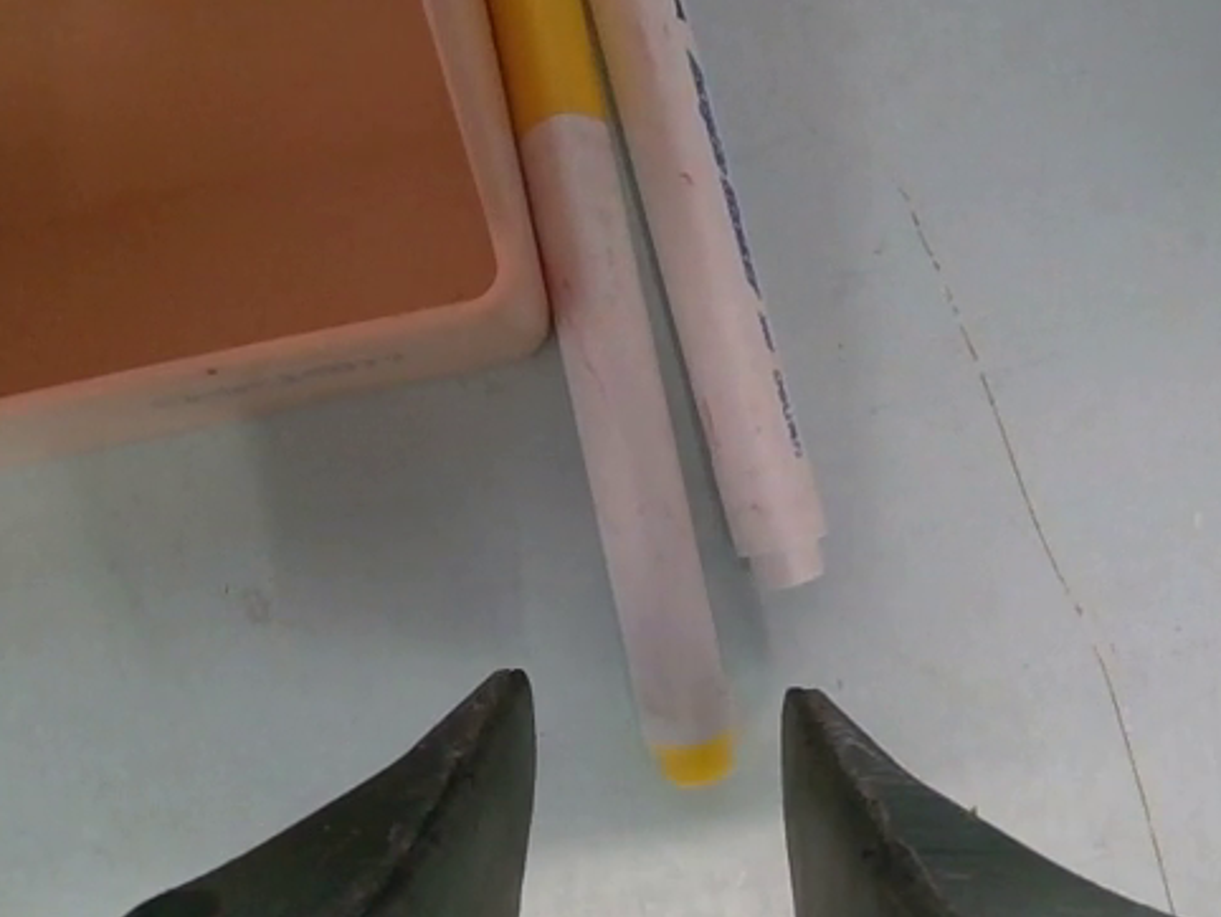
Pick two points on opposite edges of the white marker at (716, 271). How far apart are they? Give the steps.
Real span ≈ 1.2 cm
Opposite edges: (665, 285), (751, 262)
Span in the image = √((751 − 665)² + (285 − 262)²) = 89 px
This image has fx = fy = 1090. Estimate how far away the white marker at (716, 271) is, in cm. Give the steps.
Distance = focal length × real span / span in the image = 1090 × 1.2 / 89 = 14.7 cm
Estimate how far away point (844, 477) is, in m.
0.159
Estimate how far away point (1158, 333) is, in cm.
15.7
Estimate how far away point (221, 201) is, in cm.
15.2
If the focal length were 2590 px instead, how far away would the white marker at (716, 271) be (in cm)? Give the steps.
Distance = focal length × real span / span in the image = 2590 × 1.2 / 89 = 34.9 cm
